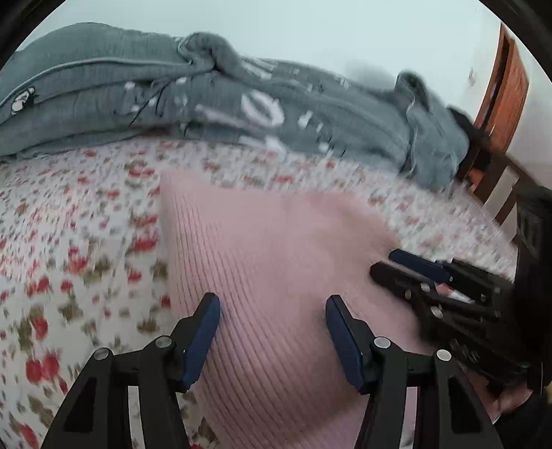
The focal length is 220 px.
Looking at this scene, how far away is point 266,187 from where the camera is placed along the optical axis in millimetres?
334

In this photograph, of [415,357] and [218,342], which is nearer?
[415,357]

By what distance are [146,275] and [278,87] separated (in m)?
0.43

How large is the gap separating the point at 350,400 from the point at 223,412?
0.196 ft

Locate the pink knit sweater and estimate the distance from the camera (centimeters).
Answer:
(276,272), 14.0 centimeters

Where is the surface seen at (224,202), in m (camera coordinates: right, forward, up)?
(-0.045, 0.193, 0.019)

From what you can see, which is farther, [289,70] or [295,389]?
[289,70]

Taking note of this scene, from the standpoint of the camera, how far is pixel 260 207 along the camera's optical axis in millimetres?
203

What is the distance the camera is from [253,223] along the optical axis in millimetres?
178

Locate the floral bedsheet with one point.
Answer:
(75, 244)

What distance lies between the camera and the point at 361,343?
73mm

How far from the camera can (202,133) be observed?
15.54 inches

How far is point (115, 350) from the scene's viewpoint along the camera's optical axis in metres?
0.10

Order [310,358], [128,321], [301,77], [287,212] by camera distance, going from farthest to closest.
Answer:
[301,77], [287,212], [128,321], [310,358]

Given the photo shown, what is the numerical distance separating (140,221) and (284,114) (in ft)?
1.12

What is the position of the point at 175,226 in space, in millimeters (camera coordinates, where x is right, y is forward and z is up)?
(-74, 154, 0)

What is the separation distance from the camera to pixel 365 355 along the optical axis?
0.07 m

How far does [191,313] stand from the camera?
109mm

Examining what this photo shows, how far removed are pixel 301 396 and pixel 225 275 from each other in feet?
0.26
